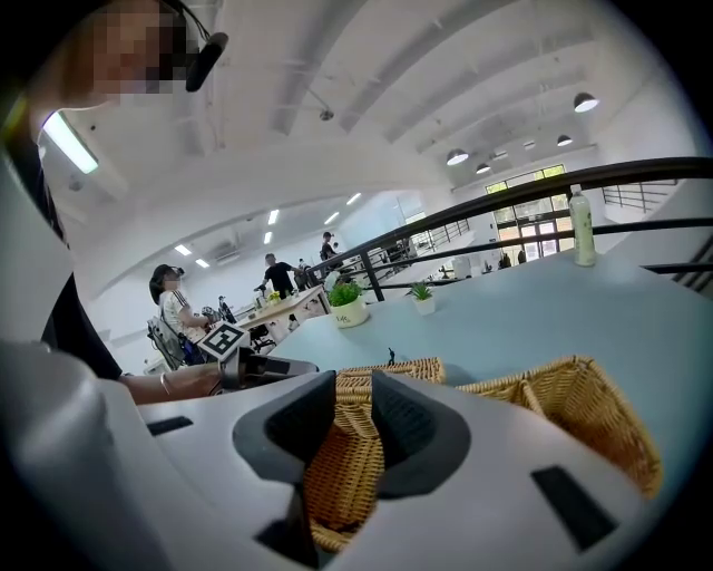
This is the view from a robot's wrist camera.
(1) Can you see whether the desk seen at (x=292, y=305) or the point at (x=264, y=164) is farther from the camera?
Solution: The point at (x=264, y=164).
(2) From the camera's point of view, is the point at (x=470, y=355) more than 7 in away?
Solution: Yes.
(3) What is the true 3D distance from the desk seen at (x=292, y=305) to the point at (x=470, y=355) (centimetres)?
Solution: 153.6 cm.
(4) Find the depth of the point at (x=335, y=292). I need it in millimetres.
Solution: 534 mm.
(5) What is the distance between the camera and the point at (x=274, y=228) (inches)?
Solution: 201.4 in.
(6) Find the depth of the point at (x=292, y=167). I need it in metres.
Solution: 2.427 m.
